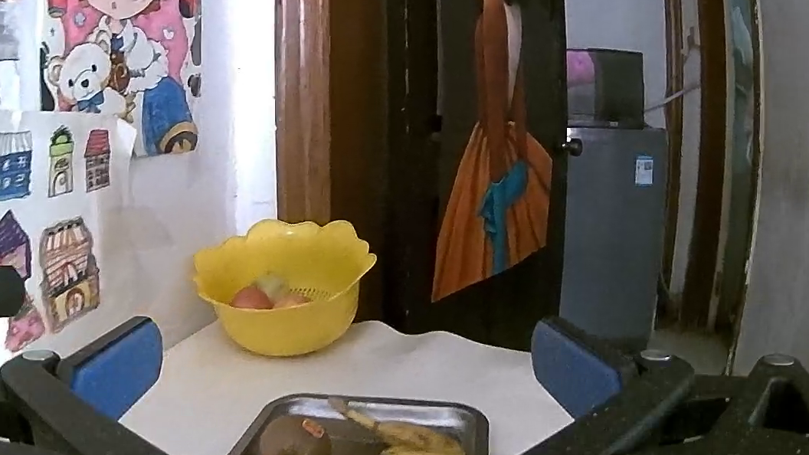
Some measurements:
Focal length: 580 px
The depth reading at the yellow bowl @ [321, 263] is 739 millimeters.
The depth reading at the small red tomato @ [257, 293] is 667 millimeters.
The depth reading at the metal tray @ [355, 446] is 457 millimeters.
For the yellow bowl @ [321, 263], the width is 199 millimeters.
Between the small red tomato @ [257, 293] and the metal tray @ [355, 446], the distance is 256 millimeters.
